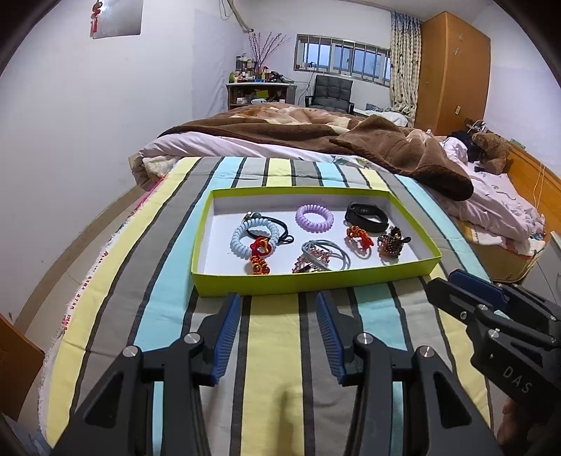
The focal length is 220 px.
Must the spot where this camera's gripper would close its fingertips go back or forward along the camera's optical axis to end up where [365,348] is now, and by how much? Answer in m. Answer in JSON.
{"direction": "back", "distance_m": 0.061}

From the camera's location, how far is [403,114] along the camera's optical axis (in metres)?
1.83

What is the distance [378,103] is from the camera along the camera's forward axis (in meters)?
1.99

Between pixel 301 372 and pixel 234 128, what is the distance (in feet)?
2.49

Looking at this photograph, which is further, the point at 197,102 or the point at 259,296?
the point at 197,102

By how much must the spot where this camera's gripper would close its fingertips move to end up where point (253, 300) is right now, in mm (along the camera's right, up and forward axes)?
(-21, -19, 63)

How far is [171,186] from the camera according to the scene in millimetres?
348

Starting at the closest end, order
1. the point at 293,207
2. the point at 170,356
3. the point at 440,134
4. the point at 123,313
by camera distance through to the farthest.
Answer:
the point at 170,356
the point at 123,313
the point at 293,207
the point at 440,134

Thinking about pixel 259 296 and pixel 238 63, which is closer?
pixel 259 296

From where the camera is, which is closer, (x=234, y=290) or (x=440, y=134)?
(x=234, y=290)

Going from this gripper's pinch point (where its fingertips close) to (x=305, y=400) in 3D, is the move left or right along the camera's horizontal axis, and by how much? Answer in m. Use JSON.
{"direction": "right", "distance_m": 0.021}

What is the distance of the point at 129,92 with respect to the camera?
853 millimetres

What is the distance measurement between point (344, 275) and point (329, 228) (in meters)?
0.10

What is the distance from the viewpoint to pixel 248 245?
0.25m

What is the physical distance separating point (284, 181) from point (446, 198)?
0.56m

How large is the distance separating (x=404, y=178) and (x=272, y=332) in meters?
0.48

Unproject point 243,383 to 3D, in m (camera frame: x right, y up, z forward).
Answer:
(-0.026, -0.107, 0.136)

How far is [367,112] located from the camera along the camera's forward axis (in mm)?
2007

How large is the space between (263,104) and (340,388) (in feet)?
5.60

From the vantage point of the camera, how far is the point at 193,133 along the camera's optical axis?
2.045 feet

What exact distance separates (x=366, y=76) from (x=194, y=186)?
2.73m

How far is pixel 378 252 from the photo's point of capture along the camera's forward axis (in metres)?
0.25

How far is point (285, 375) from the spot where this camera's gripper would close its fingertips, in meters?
0.07

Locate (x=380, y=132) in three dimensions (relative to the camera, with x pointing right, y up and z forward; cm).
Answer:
(39.9, 42.1, 68.9)

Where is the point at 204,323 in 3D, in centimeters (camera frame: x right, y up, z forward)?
(-3.2, -3.6, 8.7)

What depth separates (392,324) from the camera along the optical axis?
0.18m

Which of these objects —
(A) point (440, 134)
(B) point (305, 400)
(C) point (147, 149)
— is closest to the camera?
(B) point (305, 400)
